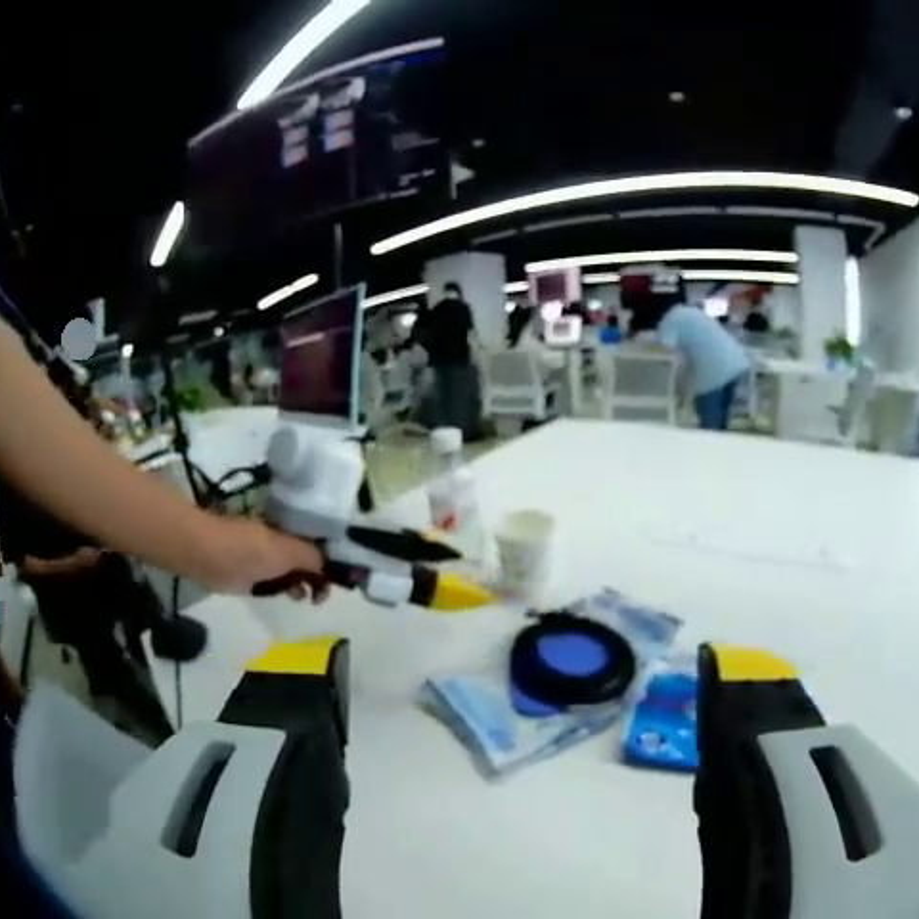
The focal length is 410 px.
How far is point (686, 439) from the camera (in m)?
0.96
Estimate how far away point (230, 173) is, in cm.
48.2
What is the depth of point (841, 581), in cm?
36.8
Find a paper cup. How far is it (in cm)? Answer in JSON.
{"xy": [529, 575], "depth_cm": 42.4}
